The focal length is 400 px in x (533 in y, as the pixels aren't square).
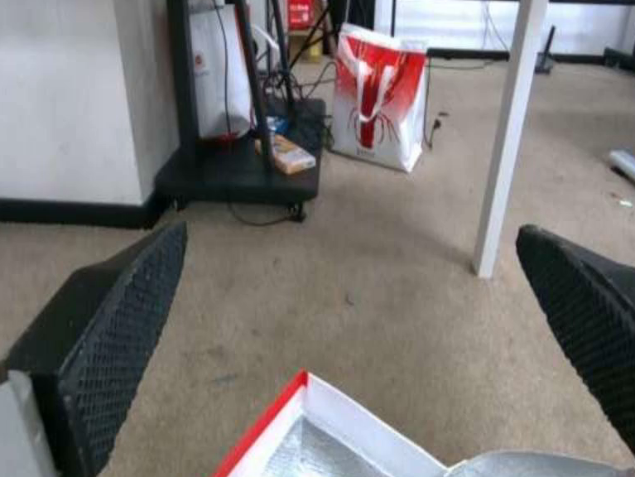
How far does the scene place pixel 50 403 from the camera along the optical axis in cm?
6.1

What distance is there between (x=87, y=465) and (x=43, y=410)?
0.01 metres

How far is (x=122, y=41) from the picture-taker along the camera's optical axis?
0.83 meters

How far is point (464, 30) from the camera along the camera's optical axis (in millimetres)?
2669

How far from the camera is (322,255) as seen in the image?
924 mm

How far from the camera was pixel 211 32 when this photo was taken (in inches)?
40.40

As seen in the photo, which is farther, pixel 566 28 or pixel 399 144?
pixel 566 28

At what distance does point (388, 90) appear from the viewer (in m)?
1.20

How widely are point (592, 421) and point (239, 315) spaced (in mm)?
591

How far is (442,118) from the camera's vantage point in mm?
1710

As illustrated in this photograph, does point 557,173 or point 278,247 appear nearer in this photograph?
point 278,247

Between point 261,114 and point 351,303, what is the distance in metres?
0.43

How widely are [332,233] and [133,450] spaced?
57.3cm

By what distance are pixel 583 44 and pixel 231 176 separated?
9.043 feet

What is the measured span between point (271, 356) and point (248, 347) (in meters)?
0.04

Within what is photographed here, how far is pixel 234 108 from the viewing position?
1089 millimetres

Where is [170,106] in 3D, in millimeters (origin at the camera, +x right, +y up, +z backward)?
(-403, 270, -1079)

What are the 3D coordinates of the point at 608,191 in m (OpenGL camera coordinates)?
(0.901, 0.109, -1.234)

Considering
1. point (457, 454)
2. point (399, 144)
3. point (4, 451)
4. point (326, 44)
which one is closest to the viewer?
point (4, 451)

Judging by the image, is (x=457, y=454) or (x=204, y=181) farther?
(x=204, y=181)

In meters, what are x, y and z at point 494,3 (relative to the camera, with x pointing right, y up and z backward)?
(1.166, 1.161, -2.593)

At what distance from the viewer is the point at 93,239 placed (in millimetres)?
944

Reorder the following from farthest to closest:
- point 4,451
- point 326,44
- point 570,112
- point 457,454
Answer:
point 326,44, point 570,112, point 457,454, point 4,451
